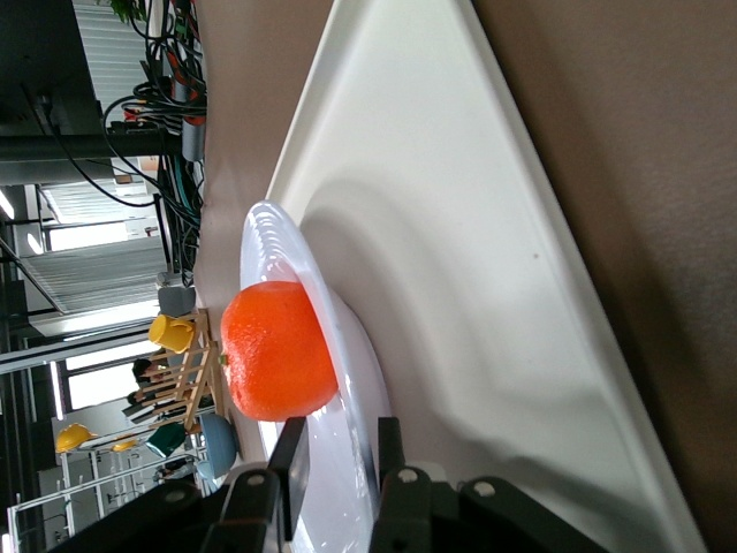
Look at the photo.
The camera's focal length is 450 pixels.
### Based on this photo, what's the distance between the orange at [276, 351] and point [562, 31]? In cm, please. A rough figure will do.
16 cm

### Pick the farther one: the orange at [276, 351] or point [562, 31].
the orange at [276, 351]

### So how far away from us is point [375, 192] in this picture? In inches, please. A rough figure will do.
7 in

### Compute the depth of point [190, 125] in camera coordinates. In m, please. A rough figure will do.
0.60 m

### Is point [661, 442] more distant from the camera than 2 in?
yes

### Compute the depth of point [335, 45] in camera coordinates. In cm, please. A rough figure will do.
18 cm

